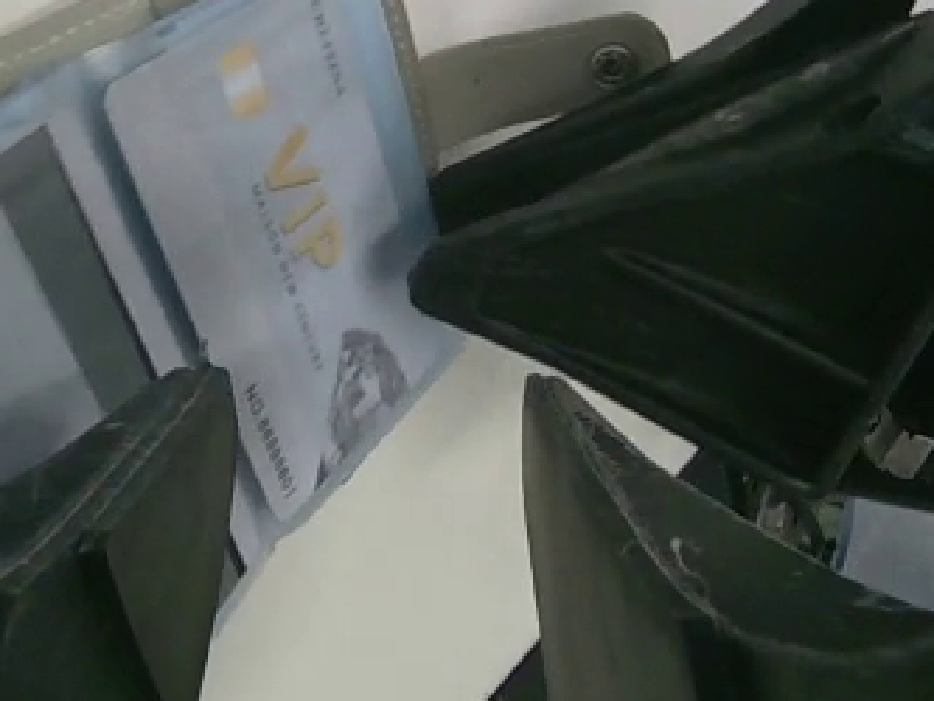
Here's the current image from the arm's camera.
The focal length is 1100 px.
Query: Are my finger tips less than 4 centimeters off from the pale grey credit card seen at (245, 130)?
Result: no
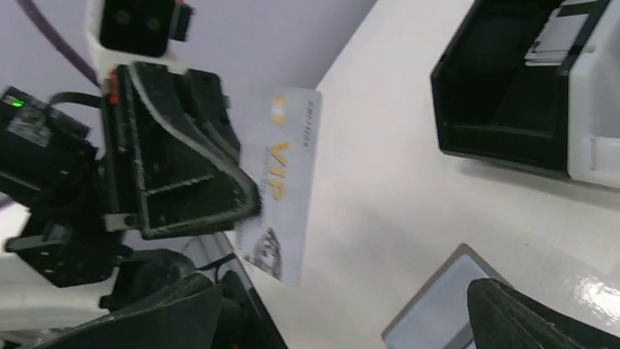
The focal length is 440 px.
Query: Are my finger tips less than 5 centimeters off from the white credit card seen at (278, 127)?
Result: no
